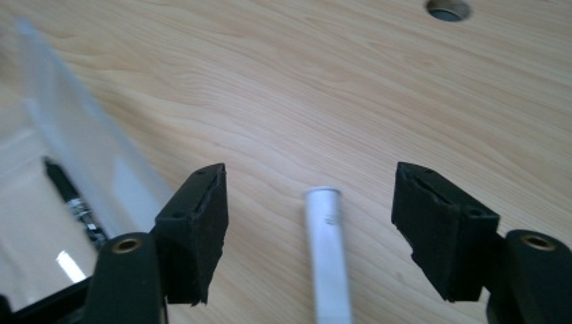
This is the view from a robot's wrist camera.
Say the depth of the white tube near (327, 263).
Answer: 17.2cm
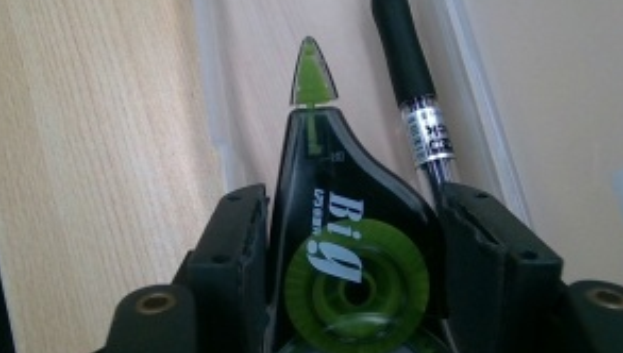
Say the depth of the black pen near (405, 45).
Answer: 14.0cm
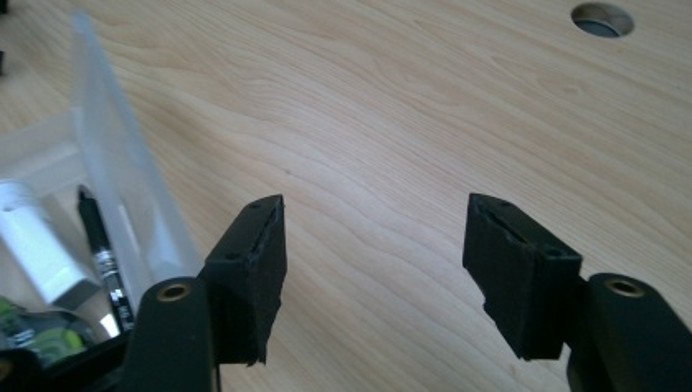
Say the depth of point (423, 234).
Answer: 20.9cm
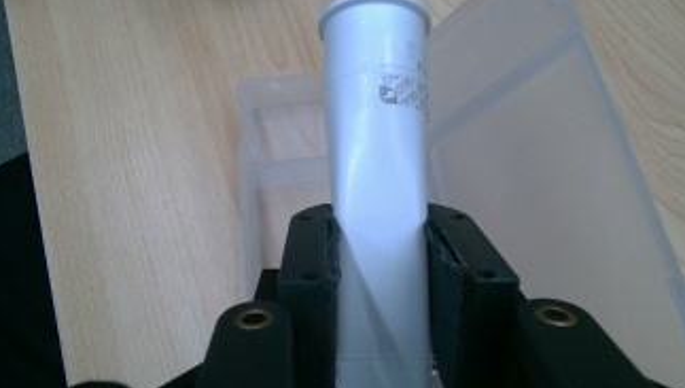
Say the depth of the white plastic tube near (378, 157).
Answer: 9.5cm
